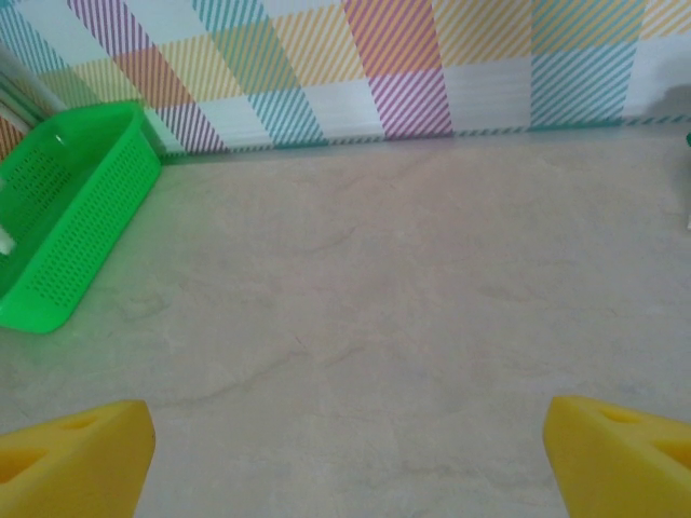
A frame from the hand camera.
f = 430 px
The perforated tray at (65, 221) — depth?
51.3 centimeters

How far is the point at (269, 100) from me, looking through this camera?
56.2 centimeters

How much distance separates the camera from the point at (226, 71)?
54.0 centimeters

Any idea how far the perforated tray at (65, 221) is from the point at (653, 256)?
61.9 centimeters

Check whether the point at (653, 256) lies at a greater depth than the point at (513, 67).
no

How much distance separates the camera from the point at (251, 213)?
54.9 centimeters

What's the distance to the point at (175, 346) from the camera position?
47.1 centimeters

